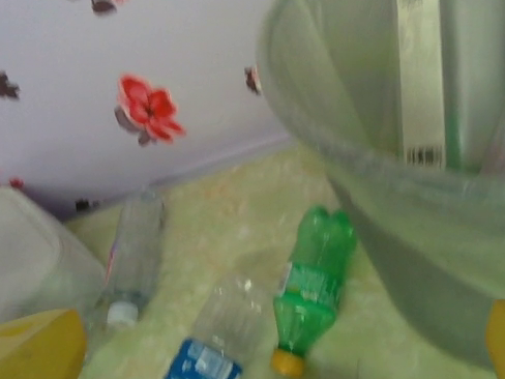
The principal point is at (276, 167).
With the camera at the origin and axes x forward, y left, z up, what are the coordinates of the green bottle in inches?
(14.2, -1.1, -4.8)
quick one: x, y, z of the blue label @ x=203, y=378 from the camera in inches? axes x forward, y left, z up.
(13.6, 2.5, -7.2)
